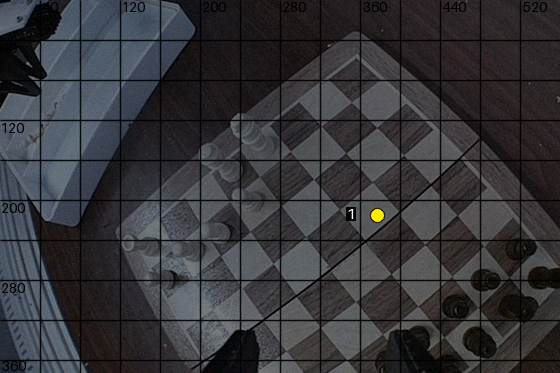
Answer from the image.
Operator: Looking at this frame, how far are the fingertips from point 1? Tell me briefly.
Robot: 14.8 cm in a straight line.
